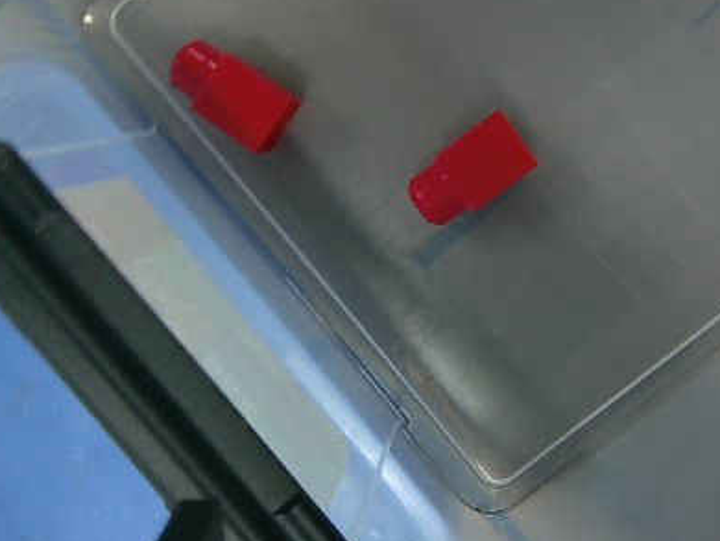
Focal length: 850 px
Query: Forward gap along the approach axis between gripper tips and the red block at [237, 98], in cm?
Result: roughly 23.7 centimetres
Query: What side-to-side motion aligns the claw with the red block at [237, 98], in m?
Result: 0.097 metres to the left
